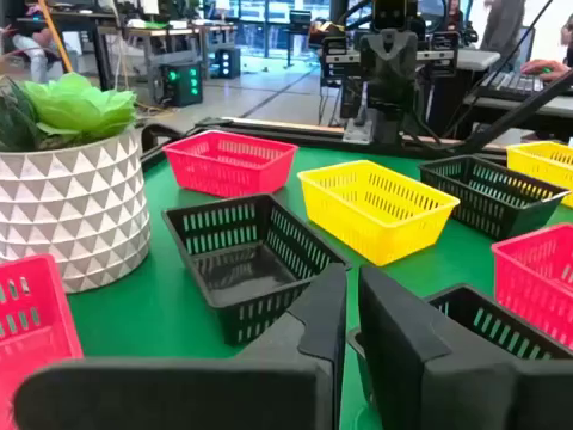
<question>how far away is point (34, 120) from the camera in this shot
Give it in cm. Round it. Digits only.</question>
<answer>30</answer>
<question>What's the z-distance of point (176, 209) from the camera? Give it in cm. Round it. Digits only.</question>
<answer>37</answer>
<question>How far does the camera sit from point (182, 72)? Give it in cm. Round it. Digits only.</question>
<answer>485</answer>
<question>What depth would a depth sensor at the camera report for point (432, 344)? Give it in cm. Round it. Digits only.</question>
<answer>6</answer>
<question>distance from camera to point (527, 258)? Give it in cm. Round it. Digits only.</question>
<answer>34</answer>
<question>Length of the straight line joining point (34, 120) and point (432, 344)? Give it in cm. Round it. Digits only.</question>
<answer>33</answer>
